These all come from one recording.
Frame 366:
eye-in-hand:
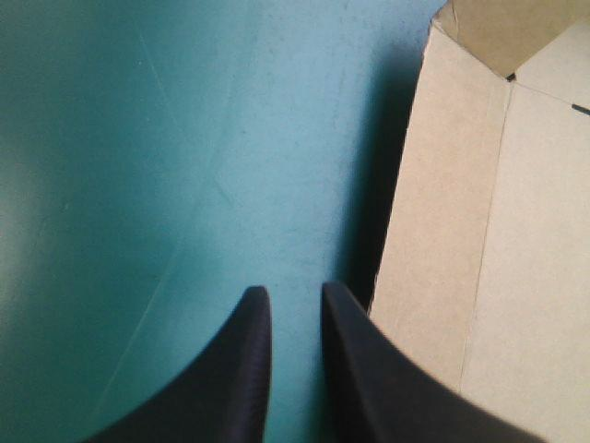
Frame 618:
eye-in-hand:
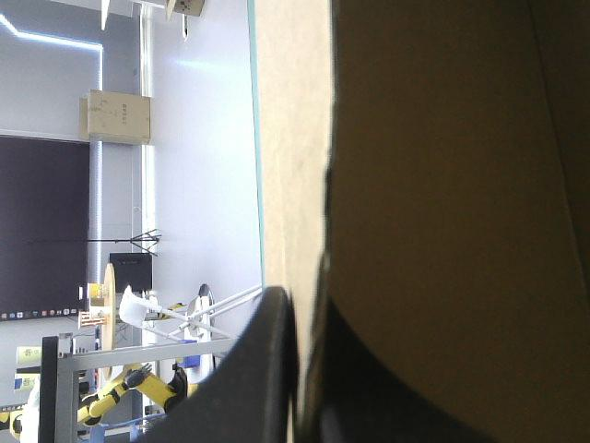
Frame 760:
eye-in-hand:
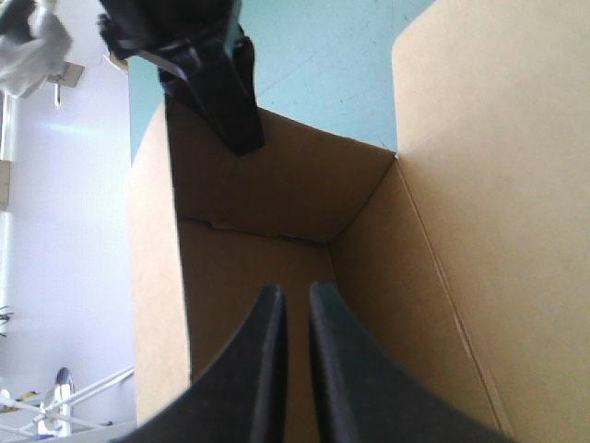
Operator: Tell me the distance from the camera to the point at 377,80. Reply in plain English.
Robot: Measured from the camera, the point at 377,80 is 36.4 cm away.
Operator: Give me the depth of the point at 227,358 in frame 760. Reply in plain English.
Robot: The point at 227,358 in frame 760 sits 8.2 cm from the camera.
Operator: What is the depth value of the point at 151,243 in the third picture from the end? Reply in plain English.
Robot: The estimated depth of the point at 151,243 in the third picture from the end from the camera is 24.1 cm.
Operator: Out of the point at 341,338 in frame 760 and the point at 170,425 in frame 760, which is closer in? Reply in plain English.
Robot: In the depth comparison of the point at 341,338 in frame 760 and the point at 170,425 in frame 760, the closer one is the point at 170,425 in frame 760.
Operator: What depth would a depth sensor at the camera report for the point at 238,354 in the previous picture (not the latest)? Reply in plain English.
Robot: Seen from the camera, the point at 238,354 in the previous picture (not the latest) lies at a depth of 8.4 cm.
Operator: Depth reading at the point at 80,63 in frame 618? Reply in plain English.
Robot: Seen from the camera, the point at 80,63 in frame 618 lies at a depth of 436.3 cm.
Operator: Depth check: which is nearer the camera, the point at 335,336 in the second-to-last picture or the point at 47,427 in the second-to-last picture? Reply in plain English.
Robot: Of the point at 335,336 in the second-to-last picture and the point at 47,427 in the second-to-last picture, the shallower in depth is the point at 335,336 in the second-to-last picture.
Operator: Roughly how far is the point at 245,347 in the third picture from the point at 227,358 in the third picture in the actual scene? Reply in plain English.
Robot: Between the point at 245,347 in the third picture and the point at 227,358 in the third picture, the distance is 0.5 cm.
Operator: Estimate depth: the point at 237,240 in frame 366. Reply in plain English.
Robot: The distance from the camera to the point at 237,240 in frame 366 is 25.7 cm.
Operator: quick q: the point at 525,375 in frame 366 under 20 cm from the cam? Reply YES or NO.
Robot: NO.
